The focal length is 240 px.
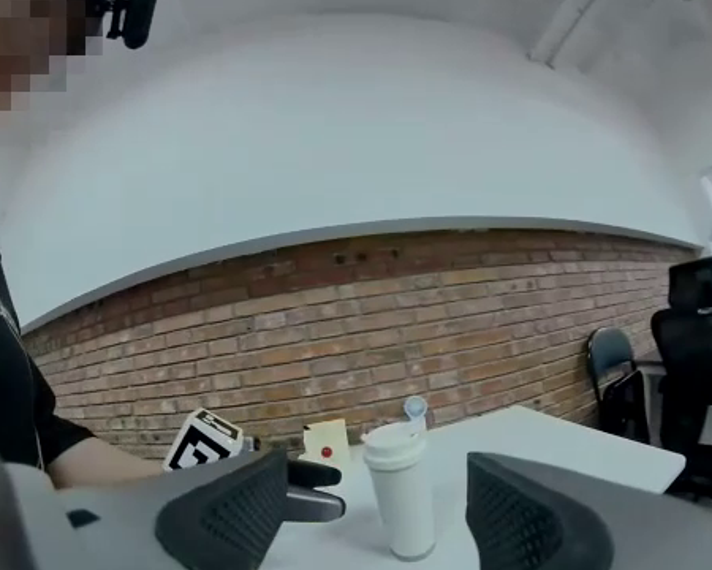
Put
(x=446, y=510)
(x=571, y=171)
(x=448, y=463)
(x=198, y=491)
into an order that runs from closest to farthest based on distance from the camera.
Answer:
(x=198, y=491)
(x=446, y=510)
(x=448, y=463)
(x=571, y=171)

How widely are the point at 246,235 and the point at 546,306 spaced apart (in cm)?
111.1

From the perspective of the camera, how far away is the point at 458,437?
0.561m

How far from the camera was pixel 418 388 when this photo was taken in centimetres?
70.7

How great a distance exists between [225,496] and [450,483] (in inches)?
20.36

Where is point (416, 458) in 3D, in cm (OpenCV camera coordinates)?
(7.0, 20.1, 22.6)

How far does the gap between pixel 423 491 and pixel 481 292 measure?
729 mm

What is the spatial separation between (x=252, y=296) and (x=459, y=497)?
0.804m

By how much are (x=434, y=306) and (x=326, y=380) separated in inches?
17.18

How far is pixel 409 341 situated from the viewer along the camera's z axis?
0.749 m

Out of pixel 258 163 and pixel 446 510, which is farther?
pixel 258 163

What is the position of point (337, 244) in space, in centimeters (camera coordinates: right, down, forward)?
(-6.3, -14.0, 83.5)

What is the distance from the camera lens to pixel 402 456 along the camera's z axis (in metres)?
0.226

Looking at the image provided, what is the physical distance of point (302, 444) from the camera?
0.654 meters

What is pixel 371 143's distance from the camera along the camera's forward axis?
79.5 centimetres

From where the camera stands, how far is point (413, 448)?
23.2cm

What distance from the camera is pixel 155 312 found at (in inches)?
30.15

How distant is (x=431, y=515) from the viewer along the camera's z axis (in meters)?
0.218

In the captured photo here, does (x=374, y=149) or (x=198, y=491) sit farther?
(x=374, y=149)

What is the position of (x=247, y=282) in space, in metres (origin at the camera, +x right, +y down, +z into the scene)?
(-0.372, -0.016, 0.797)

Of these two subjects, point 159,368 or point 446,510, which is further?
point 159,368

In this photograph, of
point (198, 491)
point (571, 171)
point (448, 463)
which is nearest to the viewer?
point (198, 491)

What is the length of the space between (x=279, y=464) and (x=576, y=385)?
1.185 m
